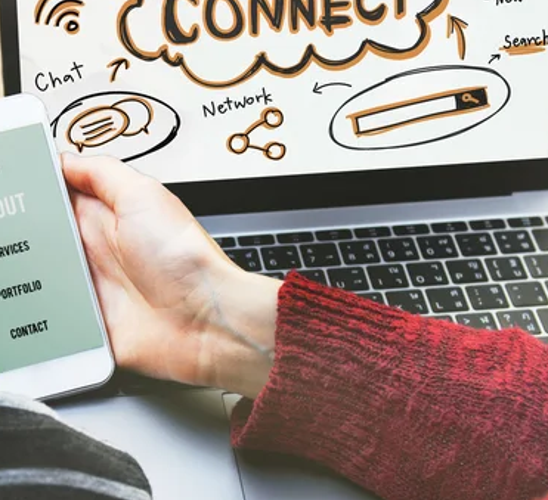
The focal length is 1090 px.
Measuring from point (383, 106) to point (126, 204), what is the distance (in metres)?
0.19

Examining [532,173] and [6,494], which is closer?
[6,494]

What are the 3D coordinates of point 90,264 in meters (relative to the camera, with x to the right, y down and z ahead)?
(-0.11, 0.01, 0.67)

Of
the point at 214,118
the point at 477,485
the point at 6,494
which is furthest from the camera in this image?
the point at 214,118

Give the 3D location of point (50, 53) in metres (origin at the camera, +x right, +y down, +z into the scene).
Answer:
(-0.14, -0.12, 0.68)

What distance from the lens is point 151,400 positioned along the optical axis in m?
0.62

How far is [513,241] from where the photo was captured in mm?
705

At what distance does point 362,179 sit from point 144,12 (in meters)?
0.18

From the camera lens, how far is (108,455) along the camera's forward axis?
0.50 metres

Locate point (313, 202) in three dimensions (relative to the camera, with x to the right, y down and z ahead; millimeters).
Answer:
(26, -31, 720)

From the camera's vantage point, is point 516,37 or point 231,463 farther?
point 516,37

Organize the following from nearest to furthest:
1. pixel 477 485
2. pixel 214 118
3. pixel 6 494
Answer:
pixel 6 494, pixel 477 485, pixel 214 118

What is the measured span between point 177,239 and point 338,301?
111 millimetres

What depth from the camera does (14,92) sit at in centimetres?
68

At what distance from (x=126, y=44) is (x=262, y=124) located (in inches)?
3.9

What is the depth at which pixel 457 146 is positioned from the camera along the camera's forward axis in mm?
724

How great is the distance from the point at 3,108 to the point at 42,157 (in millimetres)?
36

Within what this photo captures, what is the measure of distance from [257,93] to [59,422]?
287 millimetres

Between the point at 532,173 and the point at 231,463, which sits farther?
the point at 532,173

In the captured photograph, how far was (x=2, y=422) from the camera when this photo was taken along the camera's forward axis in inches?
19.2

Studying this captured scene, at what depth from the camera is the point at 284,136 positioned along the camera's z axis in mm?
711

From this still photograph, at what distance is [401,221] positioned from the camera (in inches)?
28.1

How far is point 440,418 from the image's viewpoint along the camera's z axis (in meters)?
0.57
